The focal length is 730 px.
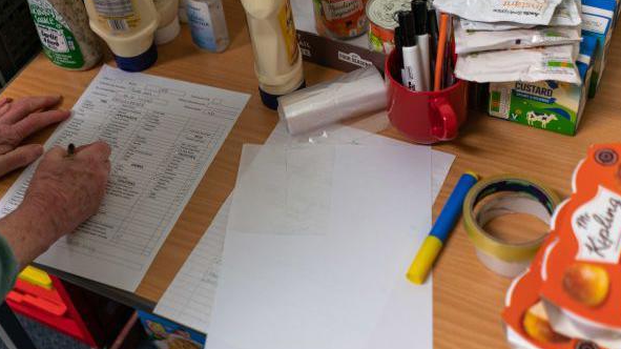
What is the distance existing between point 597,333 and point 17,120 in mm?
763

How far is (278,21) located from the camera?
0.90 metres

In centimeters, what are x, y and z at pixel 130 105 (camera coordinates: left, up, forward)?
(25, 10, 102)

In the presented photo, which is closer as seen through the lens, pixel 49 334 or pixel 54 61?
pixel 54 61

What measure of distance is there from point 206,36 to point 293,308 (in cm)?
47

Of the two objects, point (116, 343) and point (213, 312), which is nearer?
point (213, 312)

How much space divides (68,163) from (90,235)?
0.31 ft

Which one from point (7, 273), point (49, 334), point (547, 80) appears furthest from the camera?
point (49, 334)

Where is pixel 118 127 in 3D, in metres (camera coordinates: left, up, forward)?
(0.26, 0.06, 0.99)

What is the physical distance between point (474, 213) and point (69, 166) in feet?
1.59

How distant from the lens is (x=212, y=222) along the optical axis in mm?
873

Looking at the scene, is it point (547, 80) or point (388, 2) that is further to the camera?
point (388, 2)

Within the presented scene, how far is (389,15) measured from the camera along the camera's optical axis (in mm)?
996

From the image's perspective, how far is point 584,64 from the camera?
0.83 meters

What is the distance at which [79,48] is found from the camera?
1.05m

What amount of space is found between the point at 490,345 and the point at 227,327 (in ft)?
0.86

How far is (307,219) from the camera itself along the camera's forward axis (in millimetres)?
855

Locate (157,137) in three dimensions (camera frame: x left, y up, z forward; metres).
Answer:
(0.21, 0.05, 0.98)

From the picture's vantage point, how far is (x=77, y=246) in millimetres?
871

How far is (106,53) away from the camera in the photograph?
1.11 m

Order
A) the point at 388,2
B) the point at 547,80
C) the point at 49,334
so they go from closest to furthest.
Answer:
the point at 547,80, the point at 388,2, the point at 49,334

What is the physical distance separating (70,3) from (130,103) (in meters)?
0.17

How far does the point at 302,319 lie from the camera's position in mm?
765
